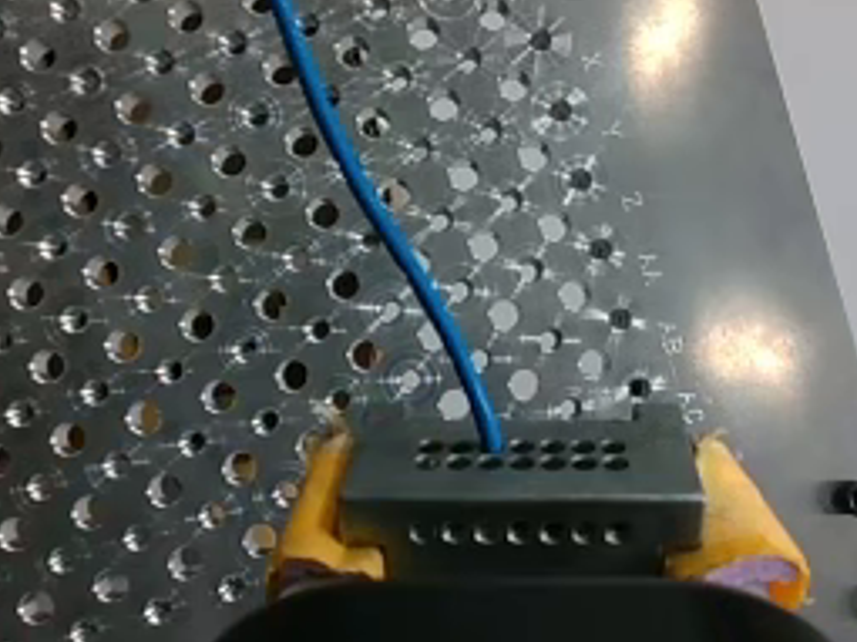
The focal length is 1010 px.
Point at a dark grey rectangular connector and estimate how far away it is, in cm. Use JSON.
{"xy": [583, 505], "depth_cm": 11.1}
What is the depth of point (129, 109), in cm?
27.2
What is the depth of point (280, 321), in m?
0.272
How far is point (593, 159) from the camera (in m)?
0.279
